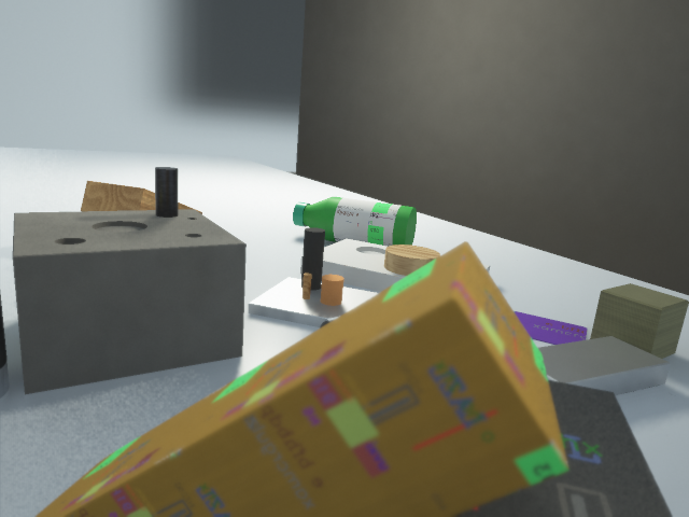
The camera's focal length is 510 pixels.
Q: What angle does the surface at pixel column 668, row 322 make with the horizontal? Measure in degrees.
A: 90
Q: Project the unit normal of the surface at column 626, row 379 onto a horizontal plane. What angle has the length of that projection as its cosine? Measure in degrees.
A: 0
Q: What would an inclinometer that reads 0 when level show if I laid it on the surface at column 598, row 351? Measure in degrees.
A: 0
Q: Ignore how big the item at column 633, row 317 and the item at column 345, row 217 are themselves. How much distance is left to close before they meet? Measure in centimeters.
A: 24
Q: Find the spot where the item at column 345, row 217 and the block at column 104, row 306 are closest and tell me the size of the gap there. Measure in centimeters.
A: 23
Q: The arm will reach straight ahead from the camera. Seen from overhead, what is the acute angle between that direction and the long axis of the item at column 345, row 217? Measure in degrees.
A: 71
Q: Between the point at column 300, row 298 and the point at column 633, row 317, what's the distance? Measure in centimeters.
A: 24
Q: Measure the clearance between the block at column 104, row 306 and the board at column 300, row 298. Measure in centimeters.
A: 3
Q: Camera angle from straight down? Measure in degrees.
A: 75
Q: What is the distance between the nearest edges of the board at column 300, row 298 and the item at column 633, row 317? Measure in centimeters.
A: 17
